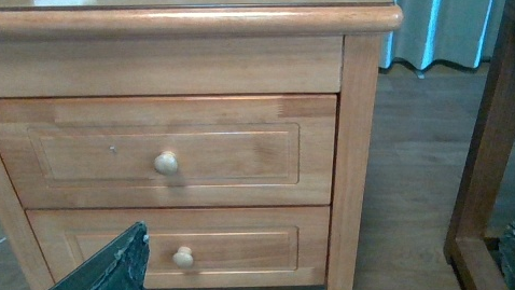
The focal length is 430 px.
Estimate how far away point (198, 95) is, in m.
0.450
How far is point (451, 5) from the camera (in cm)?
144.6
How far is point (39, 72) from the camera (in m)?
0.428
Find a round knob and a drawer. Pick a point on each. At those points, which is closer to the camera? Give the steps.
Round knob: at (183, 258), depth ≈ 54.9 cm
Drawer: at (260, 150), depth ≈ 47.9 cm
Compare the depths: 47.9 < 54.9
Closer: drawer
